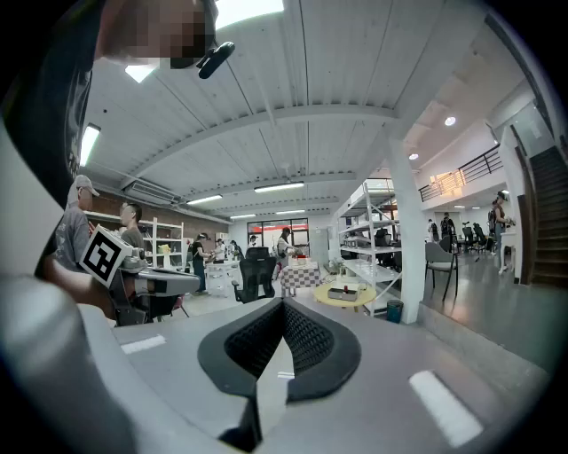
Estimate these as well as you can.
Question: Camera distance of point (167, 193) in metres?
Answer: Approximately 3.14 m.

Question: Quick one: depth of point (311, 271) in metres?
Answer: Approximately 2.19 m.

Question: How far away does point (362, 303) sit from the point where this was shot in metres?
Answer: Approximately 0.88 m.

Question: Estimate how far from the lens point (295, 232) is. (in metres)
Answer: Approximately 4.96 m.

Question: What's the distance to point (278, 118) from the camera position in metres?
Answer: Approximately 1.35 m.

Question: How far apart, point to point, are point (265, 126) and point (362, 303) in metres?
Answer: Approximately 2.17 m.

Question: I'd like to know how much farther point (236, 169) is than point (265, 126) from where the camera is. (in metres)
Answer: Approximately 1.32 m.

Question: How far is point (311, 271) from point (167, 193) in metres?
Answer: Approximately 4.38 m.

